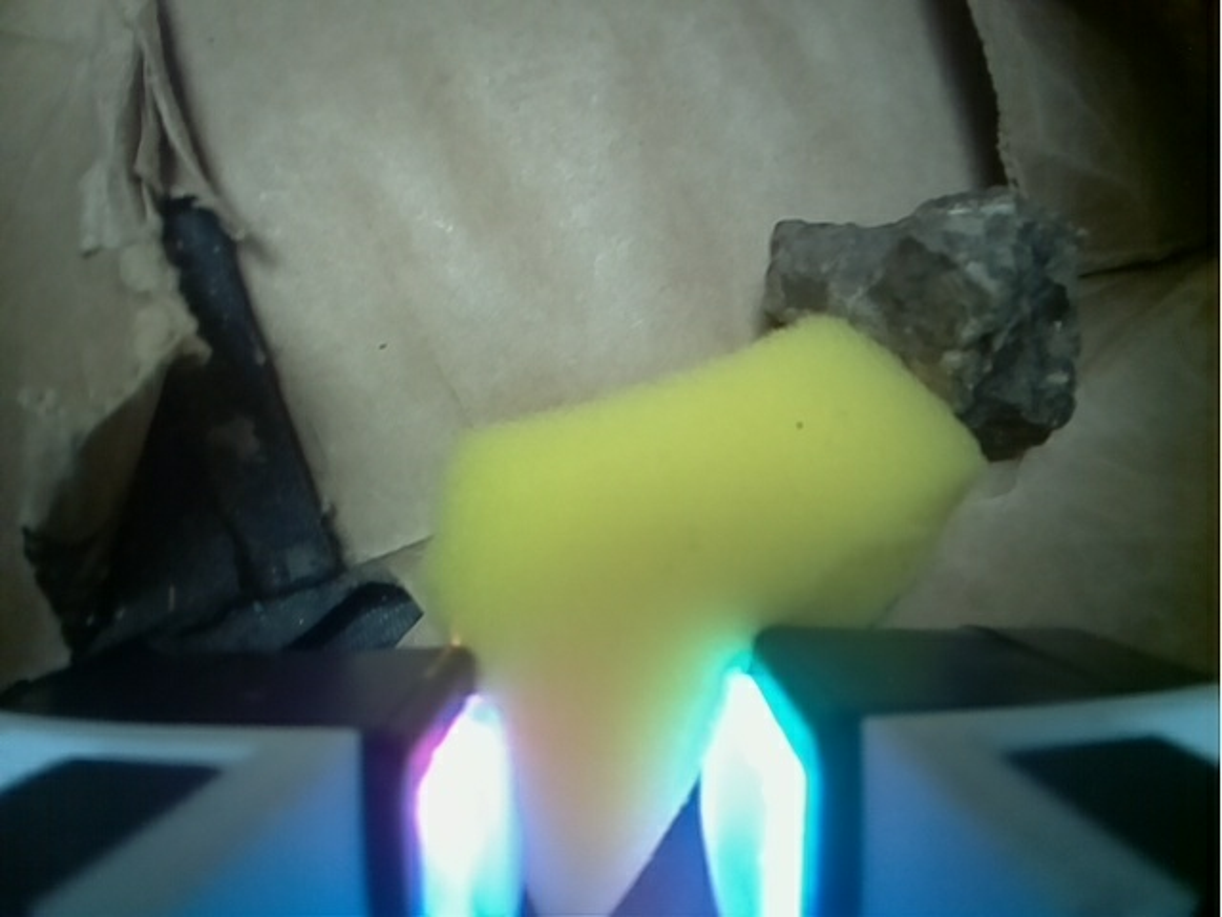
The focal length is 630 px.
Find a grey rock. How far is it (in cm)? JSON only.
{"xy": [961, 287], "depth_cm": 5.9}
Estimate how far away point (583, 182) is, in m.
0.081
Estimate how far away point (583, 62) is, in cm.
8.1
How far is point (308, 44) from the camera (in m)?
0.077
